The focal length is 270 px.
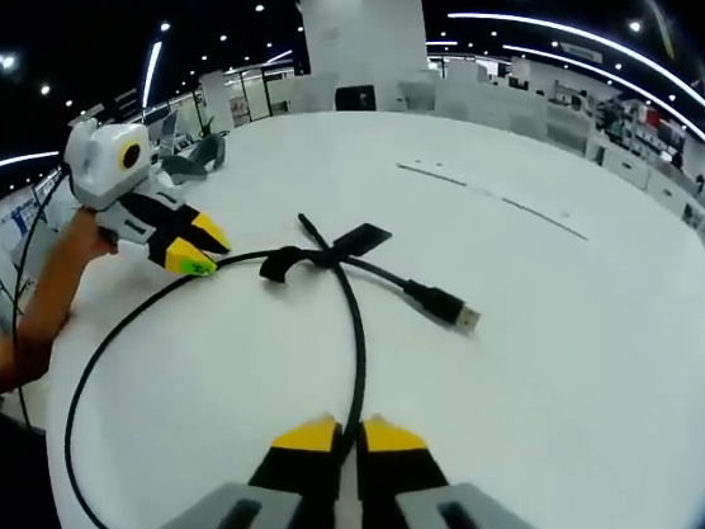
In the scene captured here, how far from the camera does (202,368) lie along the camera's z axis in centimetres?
14.9

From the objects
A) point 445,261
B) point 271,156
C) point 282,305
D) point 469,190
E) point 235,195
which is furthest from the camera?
point 271,156

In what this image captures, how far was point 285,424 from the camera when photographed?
0.392 feet

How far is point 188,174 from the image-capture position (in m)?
0.506

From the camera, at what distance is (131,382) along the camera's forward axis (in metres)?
0.138

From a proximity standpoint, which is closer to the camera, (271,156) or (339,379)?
(339,379)

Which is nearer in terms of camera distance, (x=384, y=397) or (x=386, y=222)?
(x=384, y=397)

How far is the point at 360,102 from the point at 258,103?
6325 millimetres

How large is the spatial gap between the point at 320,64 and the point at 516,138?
3.149 metres

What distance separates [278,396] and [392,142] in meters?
0.567

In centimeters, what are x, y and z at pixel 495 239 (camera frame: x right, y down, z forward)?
(13.8, -2.7, 23.2)

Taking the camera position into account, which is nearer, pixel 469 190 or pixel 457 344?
pixel 457 344

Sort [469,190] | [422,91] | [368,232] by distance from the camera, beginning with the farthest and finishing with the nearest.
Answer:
[422,91] → [469,190] → [368,232]

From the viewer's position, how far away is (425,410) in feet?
0.391

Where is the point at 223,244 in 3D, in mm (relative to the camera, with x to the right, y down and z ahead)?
(-129, -23, 247)

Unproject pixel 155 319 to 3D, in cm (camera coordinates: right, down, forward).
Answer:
(-18.0, 4.5, 19.2)

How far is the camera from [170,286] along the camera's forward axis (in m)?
0.221

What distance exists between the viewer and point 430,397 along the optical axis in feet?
0.409

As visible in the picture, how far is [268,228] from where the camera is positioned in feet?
0.940

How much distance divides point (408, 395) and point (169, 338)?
0.605 feet

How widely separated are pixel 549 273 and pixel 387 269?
0.483ft

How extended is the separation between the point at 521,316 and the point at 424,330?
7.4 centimetres

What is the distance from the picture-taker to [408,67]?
2.635m
